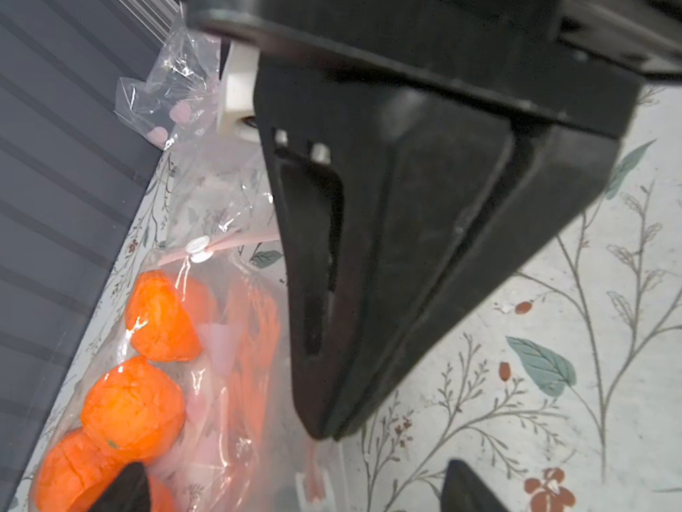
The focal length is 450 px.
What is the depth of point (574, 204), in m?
0.07
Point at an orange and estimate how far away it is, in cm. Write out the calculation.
Location: (133, 410)
Endpoints: (101, 379), (169, 447)
Span in the image = sqrt((169 - 101)**2 + (447 - 379)**2) = 96 px
Physical span ~ 6.3 cm
Depth = focal length * physical span / span in the image = 450 * 6.3 / 96 = 29.5 cm
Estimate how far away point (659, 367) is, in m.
0.18
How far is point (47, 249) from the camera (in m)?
0.51
